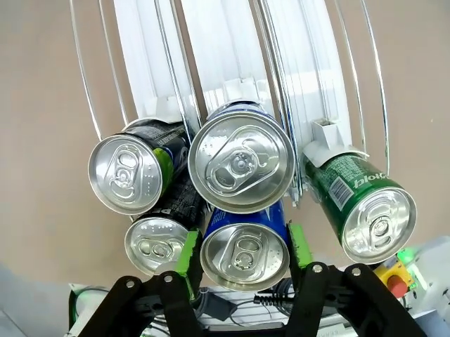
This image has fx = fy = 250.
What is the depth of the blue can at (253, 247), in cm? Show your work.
Actual size ~ 4.7 cm
Edges: (200, 254), (287, 243)
Apparent size = sqrt((287 - 200)**2 + (254 - 243)**2) = 88 px
Depth = focal length * actual size / apparent size = 250 * 4.7 / 88 = 13.4 cm
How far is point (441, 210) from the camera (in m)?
0.262
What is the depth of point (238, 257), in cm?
13.3
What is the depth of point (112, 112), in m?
0.260
